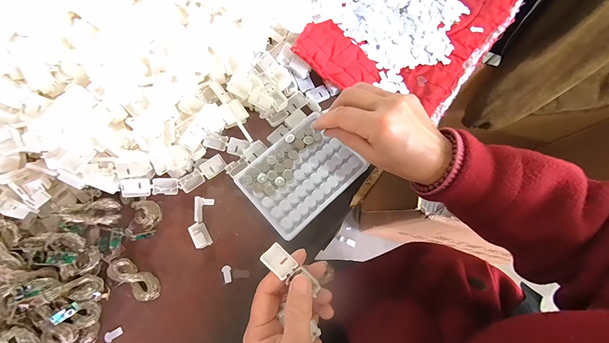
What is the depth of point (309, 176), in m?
0.32
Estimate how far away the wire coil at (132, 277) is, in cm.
29.5
